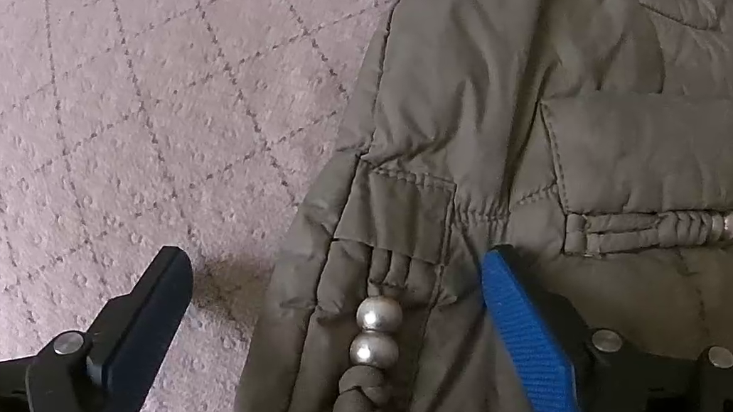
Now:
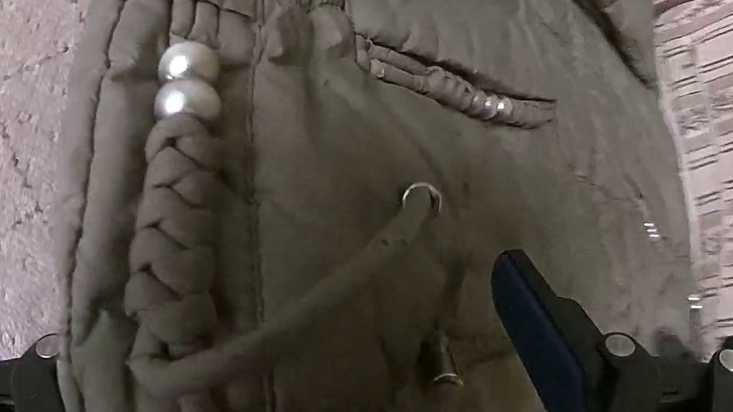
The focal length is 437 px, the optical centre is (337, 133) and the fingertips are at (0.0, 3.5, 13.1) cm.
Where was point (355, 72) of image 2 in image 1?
[566, 261]
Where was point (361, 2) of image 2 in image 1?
[573, 175]
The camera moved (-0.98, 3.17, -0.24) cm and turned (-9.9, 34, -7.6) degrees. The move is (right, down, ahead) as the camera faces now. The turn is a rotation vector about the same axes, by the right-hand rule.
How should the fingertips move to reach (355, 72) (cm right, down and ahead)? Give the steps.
Match in image 1: (566, 261)
Lens distortion: too large to triangulate
Estimated depth ≈ 15.4 cm
Right of the camera = (x - centre x) * depth / focal length = (355 - 337) * 15.4 / 437 = 0.6 cm
Down from the camera = (y - centre y) * depth / focal length = (72 - 133) * 15.4 / 437 = -2.1 cm
Offset = (right, down, depth) - fingertips = (0.6, -2.1, 15.4) - (0.0, 3.5, 13.1) = (0.6, -5.6, 2.3) cm
Between the fingers? no
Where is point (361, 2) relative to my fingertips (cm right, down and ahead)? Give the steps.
Match in image 1: (573, 175)
Lens distortion: too large to triangulate
Estimated depth ≈ 16.5 cm
Right of the camera ≈ 0.9 cm
Down from the camera ≈ -5.1 cm
Offset = (right, down, depth) - fingertips = (0.9, -5.1, 16.5) - (0.0, 3.5, 13.1) = (0.9, -8.6, 3.4) cm
Between the fingers? no
